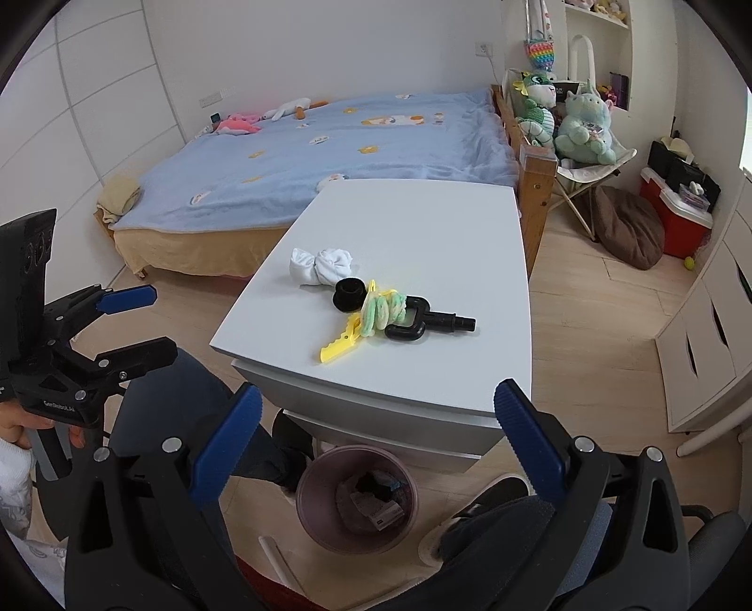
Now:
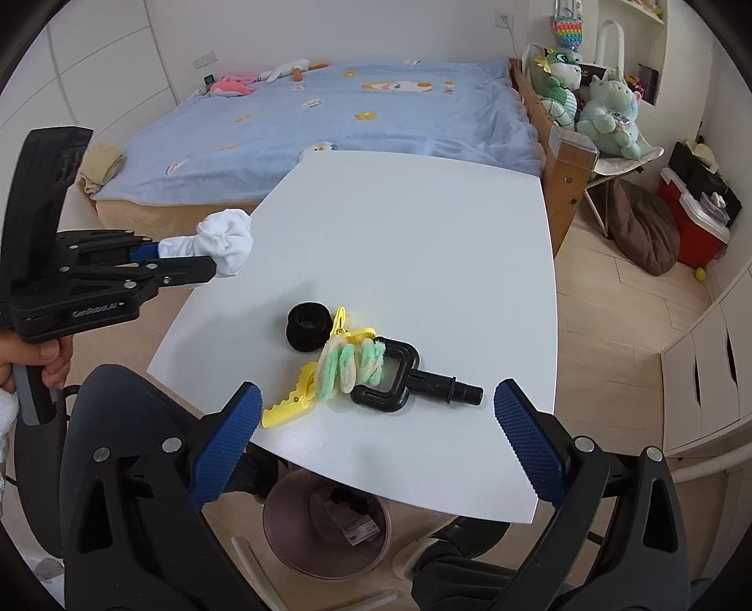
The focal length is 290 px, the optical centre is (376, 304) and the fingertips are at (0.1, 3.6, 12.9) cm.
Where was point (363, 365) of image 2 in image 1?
[393, 306]
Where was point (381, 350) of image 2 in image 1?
[404, 298]
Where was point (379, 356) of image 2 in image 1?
[403, 301]
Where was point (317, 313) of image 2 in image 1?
[355, 284]
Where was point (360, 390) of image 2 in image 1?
[391, 327]
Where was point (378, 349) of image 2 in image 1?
[402, 297]
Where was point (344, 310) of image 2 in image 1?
[374, 282]
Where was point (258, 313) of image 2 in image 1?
[306, 292]
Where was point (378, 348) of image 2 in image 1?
[402, 297]
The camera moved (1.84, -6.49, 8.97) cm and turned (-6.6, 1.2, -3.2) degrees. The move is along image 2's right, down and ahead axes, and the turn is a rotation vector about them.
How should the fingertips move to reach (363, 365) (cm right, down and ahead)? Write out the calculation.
Same point in image 1: (393, 306)
Lens distortion: small
Without the rotation = (393, 306) rotated by (6.6, -1.2, 3.2) degrees = (388, 273)
Shift in y = 273 - 365 = -92 px
Pixels from centre = 273 - 304 = -31 px
Depth = (focal length × move down - pixels from centre × move ahead) / shift = (290 × (-6.49) - (-31) × 8.97) / (-92) = (-1882.1 - (-278.07)) / (-92) = -1604.03 / (-92) = 17.4 cm
Right of the camera = (x - centre x) × depth / focal length = (363 - 376) × 17.4 / 290 = -0.8 cm
Down from the camera = (y - centre y) × depth / focal length = (365 - 304) × 17.4 / 290 = 3.7 cm
From the fingertips = (right, down, depth) - fingertips = (-0.8, 3.7, 17.4) - (0.1, 3.6, 12.9) = (-0.9, 0.1, 4.5) cm
Between the fingers? no
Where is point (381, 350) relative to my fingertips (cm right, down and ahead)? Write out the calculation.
Same point in image 1: (404, 298)
Lens distortion: small
Without the rotation = (404, 298) rotated by (6.6, -1.2, 3.2) degrees = (399, 266)
Shift in y = 266 - 350 = -84 px
Pixels from centre = 266 - 304 = -38 px
Depth = (focal length × move down - pixels from centre × move ahead) / shift = (290 × (-6.49) - (-38) × 8.97) / (-84) = (-1882.1 - (-340.86)) / (-84) = -1541.24 / (-84) = 18.3 cm
Right of the camera = (x - centre x) × depth / focal length = (381 - 376) × 18.3 / 290 = 0.3 cm
Down from the camera = (y - centre y) × depth / focal length = (350 - 304) × 18.3 / 290 = 2.9 cm
From the fingertips = (right, down, depth) - fingertips = (0.3, 2.9, 18.3) - (0.1, 3.6, 12.9) = (0.2, -0.7, 5.4) cm
Between the fingers? no
